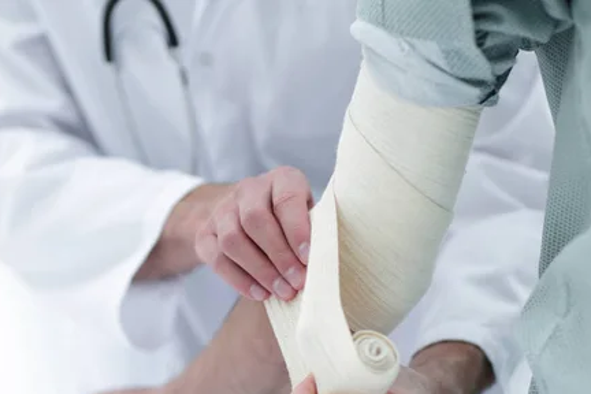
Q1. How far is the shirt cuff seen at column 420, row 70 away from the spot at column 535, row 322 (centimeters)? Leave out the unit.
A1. 21

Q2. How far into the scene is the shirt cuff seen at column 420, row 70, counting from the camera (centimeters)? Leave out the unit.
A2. 105

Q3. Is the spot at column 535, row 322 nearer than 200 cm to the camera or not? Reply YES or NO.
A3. YES

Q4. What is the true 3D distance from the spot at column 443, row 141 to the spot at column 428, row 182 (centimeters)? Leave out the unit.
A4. 4

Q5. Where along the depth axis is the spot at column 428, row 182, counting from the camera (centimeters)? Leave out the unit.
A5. 115

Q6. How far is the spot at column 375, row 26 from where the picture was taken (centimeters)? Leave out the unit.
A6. 104

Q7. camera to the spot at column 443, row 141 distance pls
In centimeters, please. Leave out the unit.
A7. 112

